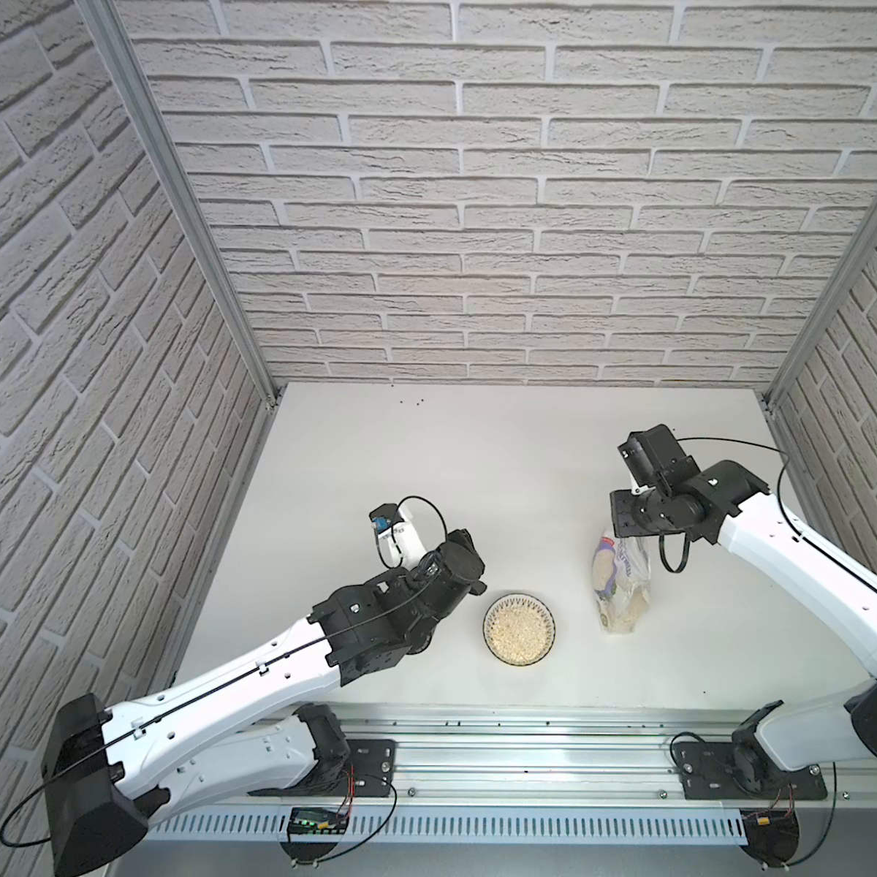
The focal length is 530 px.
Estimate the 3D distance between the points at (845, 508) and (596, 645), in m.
0.570
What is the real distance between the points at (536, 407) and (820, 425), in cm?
59.7
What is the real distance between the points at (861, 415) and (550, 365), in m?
0.609
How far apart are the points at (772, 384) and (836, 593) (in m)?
0.897
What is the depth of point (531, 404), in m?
1.228
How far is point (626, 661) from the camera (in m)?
0.842
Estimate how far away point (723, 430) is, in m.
1.165
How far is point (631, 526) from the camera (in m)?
0.724
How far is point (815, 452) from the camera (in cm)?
111.7
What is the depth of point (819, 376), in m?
1.106
